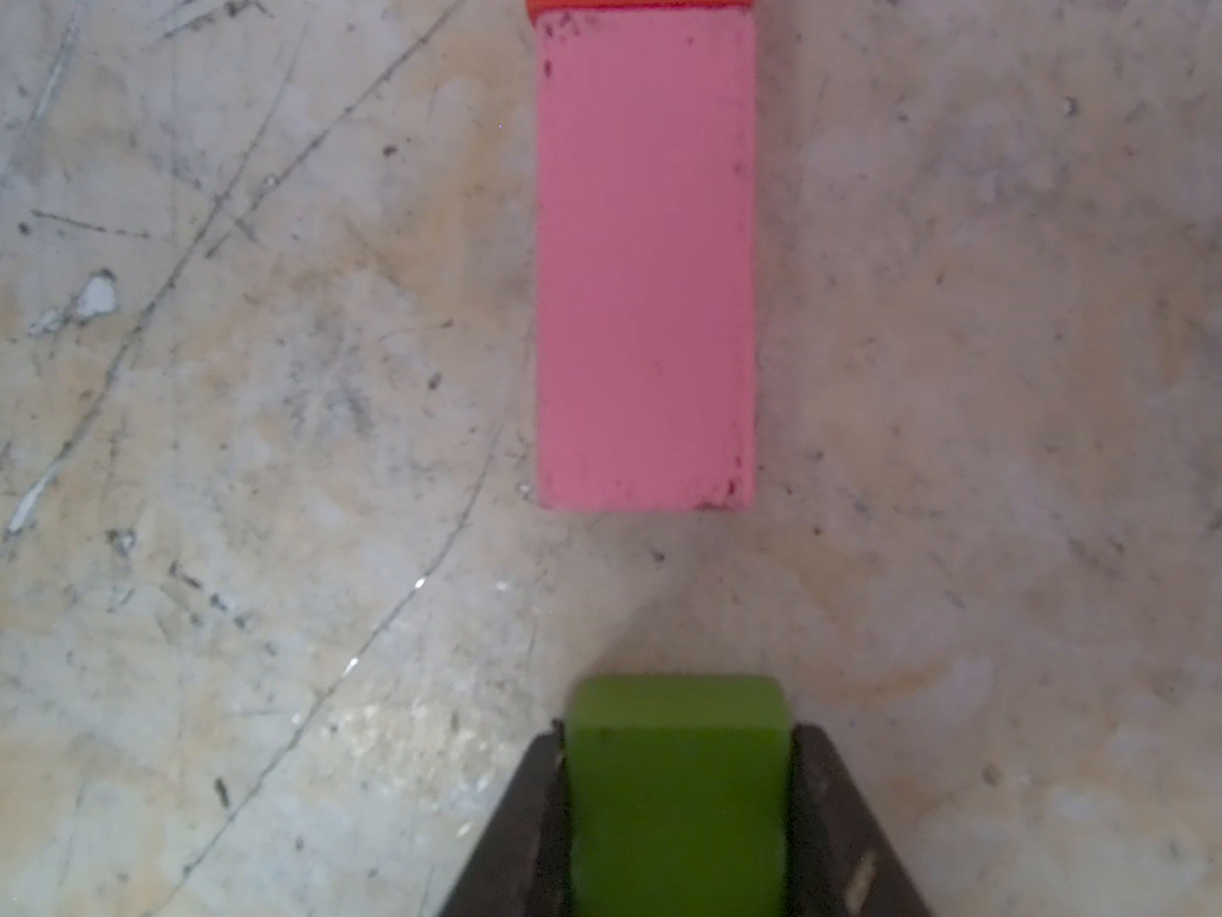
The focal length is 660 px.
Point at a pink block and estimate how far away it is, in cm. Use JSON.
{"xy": [649, 75], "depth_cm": 8.5}
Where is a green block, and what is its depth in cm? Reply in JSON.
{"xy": [675, 745], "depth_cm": 8.7}
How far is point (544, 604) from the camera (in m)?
0.101
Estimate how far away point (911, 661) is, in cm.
9.9
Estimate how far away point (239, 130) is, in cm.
10.1
